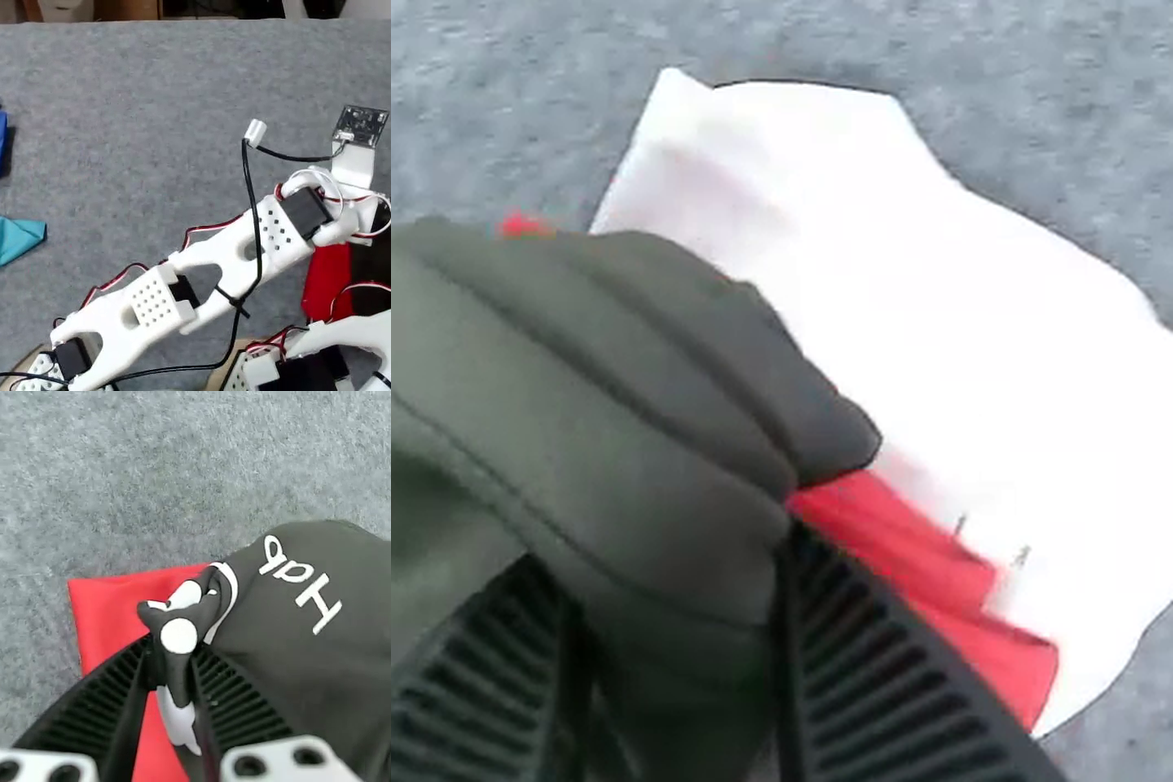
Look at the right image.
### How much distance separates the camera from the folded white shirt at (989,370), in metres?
0.218 m.

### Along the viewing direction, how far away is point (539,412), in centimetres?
11.4 cm.

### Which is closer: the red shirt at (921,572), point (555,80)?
The red shirt at (921,572).

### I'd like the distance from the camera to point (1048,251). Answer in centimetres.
21.9 cm.

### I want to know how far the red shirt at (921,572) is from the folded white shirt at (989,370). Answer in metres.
0.049 m.

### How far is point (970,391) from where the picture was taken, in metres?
0.218 m.

